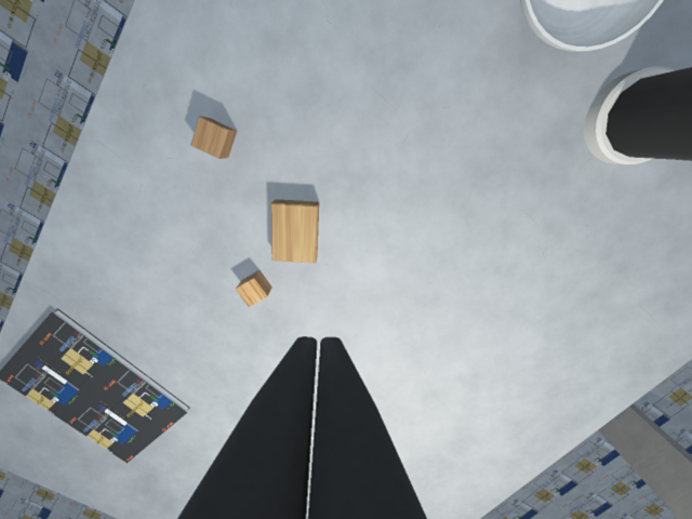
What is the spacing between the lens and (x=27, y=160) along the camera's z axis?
1112 millimetres

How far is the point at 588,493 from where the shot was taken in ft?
5.67

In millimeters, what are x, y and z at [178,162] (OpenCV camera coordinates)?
(-190, -109, 352)

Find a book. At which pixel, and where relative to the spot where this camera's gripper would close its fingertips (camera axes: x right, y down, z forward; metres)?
(91, 387), offset (-0.356, 0.154, 0.333)

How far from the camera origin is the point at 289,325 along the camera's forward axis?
425mm

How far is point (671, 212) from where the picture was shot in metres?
0.38

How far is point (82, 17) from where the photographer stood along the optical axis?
3.198 feet

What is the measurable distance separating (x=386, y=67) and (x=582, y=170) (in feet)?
0.80

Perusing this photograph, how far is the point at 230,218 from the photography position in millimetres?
375

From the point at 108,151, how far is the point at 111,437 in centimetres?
42.1

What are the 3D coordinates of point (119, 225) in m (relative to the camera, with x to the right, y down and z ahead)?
(-0.275, -0.041, 0.375)

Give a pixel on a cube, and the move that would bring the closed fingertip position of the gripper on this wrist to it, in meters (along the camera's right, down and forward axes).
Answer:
[253,288], offset (-0.102, 0.005, 0.267)

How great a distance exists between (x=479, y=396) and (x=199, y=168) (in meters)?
0.48

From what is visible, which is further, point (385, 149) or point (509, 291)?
point (509, 291)

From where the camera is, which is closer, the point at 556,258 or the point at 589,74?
the point at 589,74

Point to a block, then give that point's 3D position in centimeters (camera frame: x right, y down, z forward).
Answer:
(294,230), at (-5.9, -3.2, 35.4)

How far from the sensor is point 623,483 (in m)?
1.71

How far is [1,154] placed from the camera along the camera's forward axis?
1102mm

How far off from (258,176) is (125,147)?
14.9 cm
